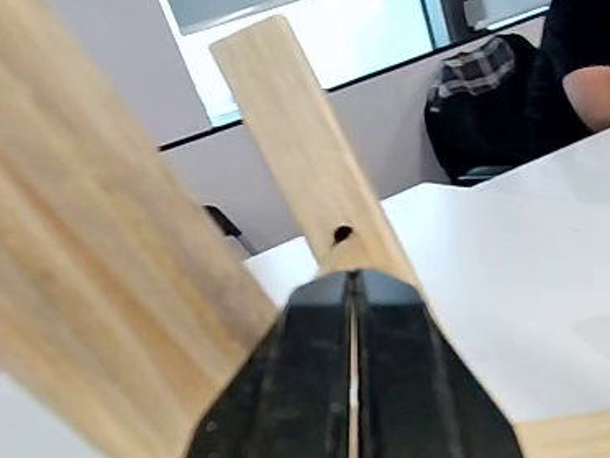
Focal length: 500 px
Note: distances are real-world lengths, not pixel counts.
distance between the spot at pixel 594,340 and the spot at pixel 559,158:
52.1 centimetres
depth diff the spot at pixel 559,158 - the spot at pixel 594,340:
44.6 centimetres
3D distance between the spot at pixel 435,330 and the spot at pixel 532,358:
27.4 centimetres
camera-to-spot at pixel 532,358 distance:
30.4 centimetres
